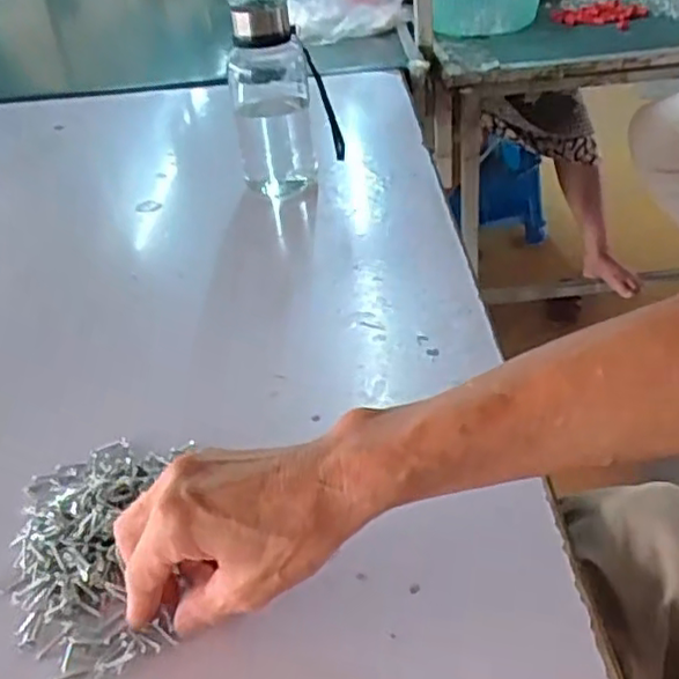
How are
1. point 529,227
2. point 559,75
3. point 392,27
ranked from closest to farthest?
point 559,75
point 392,27
point 529,227

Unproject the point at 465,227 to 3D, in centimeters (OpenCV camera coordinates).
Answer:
(28.3, -25.2, 165.7)

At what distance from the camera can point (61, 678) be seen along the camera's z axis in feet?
1.25

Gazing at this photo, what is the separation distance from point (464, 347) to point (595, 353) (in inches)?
9.69

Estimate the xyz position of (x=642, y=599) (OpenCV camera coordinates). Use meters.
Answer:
(0.164, 0.141, 0.402)

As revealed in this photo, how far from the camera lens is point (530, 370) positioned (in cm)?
34.6

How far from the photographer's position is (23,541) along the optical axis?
452 millimetres

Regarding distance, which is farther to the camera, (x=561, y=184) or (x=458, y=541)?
(x=561, y=184)

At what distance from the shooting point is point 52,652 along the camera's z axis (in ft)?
1.29

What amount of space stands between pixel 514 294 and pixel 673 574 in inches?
61.46

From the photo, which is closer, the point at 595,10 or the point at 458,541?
the point at 458,541

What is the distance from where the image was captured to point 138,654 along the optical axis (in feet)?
1.26

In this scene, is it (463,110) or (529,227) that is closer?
(463,110)

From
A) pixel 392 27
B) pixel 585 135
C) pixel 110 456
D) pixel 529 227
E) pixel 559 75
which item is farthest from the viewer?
pixel 529 227

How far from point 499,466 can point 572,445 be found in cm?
3.5

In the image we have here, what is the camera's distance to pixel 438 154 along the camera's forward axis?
1527 mm

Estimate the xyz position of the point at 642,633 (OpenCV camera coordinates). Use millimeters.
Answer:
(162, 157, 399)

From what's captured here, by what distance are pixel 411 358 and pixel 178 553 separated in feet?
0.92

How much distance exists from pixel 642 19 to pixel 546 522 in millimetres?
1512

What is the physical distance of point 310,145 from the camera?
0.91 metres

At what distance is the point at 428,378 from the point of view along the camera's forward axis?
1.846 ft

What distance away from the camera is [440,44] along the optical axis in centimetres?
149.0

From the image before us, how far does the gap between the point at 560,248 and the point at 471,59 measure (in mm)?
1101
